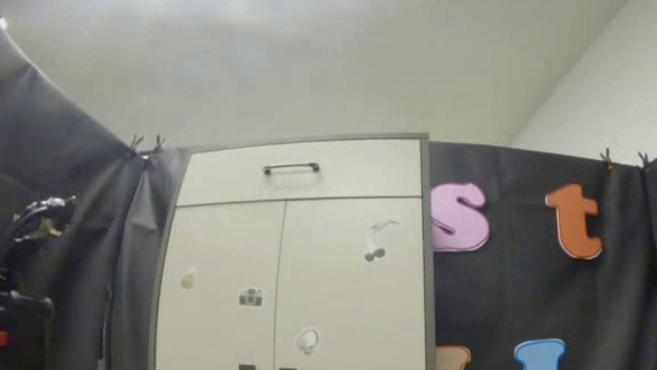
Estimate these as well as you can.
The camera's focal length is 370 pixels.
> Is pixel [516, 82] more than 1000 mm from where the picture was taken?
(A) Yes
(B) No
(A)
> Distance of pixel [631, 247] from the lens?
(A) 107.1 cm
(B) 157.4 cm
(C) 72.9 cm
(C)
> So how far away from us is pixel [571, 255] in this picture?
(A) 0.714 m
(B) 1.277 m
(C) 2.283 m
(A)
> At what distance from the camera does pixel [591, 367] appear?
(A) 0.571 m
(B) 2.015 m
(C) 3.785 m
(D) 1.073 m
(A)
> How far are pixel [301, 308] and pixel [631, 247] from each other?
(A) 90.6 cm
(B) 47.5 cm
(A)
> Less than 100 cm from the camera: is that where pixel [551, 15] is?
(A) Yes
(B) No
(B)
